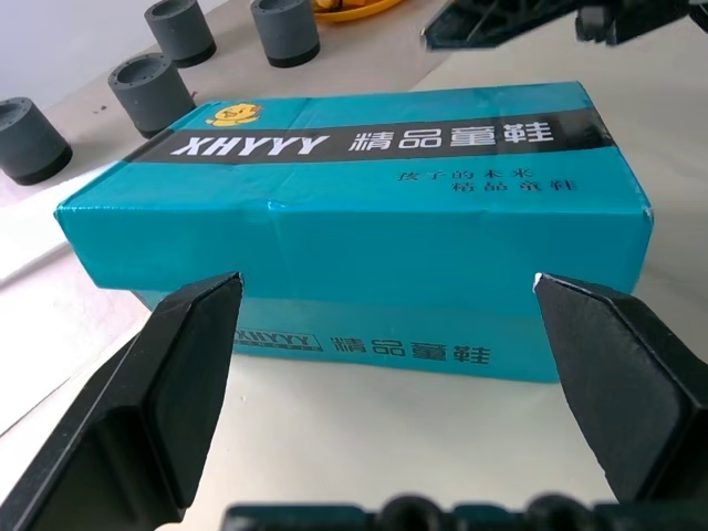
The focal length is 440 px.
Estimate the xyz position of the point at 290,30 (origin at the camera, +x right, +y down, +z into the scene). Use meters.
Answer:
(-0.062, -0.234, 0.427)

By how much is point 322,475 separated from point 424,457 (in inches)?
1.93

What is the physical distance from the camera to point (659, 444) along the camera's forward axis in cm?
6.3

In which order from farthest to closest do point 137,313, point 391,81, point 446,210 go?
point 391,81
point 137,313
point 446,210

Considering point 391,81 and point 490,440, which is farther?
point 391,81

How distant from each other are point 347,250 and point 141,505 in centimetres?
10.6

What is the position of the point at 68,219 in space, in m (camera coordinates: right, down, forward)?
(-0.121, -0.020, 0.183)

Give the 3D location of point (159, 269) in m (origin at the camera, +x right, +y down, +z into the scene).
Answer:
(-0.084, 0.001, 0.188)

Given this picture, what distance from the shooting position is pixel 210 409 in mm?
80

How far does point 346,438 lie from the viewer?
0.709 ft

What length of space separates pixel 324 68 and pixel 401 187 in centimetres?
34.3

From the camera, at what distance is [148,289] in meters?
0.198

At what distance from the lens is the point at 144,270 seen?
0.191 metres

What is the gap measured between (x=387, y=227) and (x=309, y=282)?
1.66 inches

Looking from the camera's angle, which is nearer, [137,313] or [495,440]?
[495,440]

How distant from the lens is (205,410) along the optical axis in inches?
3.01

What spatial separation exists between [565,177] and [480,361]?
0.096 m

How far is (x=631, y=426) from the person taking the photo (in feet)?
0.227

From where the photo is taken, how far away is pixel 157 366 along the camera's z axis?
0.064 metres

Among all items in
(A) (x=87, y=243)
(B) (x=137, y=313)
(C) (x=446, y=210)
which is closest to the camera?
(C) (x=446, y=210)

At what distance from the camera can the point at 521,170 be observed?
0.150 m

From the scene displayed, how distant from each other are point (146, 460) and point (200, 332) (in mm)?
22
